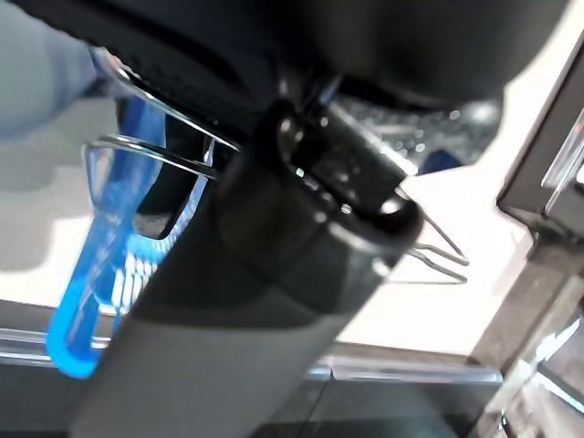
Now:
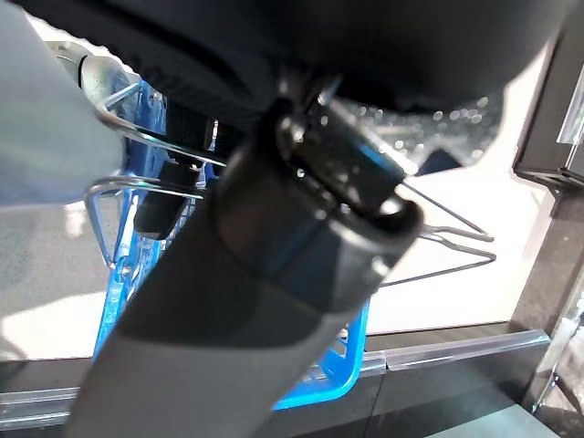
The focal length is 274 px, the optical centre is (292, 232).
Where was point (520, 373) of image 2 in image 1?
[468, 409]
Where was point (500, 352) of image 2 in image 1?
[450, 383]
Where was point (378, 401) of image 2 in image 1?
[317, 408]
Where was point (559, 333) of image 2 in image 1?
[514, 376]
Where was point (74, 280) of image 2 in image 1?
[19, 222]
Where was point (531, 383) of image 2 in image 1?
[477, 421]
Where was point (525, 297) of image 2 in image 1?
[487, 335]
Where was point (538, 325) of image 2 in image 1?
[495, 364]
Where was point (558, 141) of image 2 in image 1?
[542, 185]
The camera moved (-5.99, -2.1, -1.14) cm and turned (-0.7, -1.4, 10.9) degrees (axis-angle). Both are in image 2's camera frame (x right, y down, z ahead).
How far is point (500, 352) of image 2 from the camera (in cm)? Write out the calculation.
Match in image 1: (450, 383)
Lens distortion: small
With the camera's turn undone = (450, 383) rotated by (0.7, 1.4, -10.9) degrees = (484, 348)
Shift in x = 484 − 500 = -16 px
Pixels from centre = 484 − 292 = 192 px
Depth = (focal length × move right − pixels from centre × move ahead) / shift = (274 × (-5.99) − 192 × (-1.14)) / (-16) = (-1641.26 − (-218.88)) / (-16) = -1422.38 / (-16) = 88.9 cm
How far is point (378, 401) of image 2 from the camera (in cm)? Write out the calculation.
Match in image 1: (317, 408)
Lens distortion: small
With the camera's turn undone = (317, 408) rotated by (0.7, 1.4, -10.9) degrees = (356, 396)
Shift in x = 356 − 378 = -22 px
Pixels from centre = 356 − 292 = 64 px
Depth = (focal length × move right − pixels from centre × move ahead) / shift = (274 × (-5.99) − 64 × (-1.14)) / (-22) = (-1641.26 − (-72.96)) / (-22) = -1568.3 / (-22) = 71.3 cm
